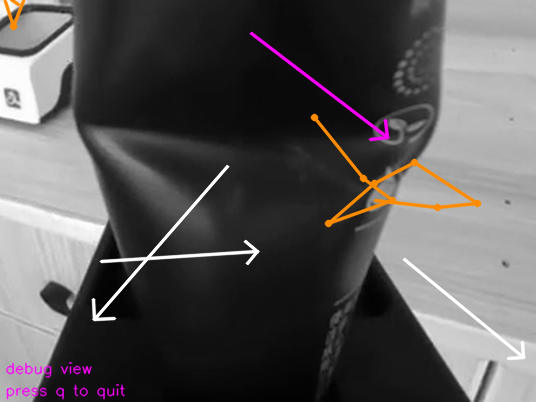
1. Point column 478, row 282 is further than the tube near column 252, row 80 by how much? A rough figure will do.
Roughly 249mm.
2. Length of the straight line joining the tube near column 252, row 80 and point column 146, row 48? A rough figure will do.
Roughly 10mm.
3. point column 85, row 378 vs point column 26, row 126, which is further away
Point column 26, row 126.
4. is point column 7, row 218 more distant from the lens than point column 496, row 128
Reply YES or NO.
NO.
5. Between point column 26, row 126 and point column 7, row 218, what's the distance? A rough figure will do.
Roughly 125mm.
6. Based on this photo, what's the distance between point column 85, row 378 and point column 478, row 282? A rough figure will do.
Roughly 261mm.
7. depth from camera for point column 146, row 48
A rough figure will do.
Roughly 47mm.
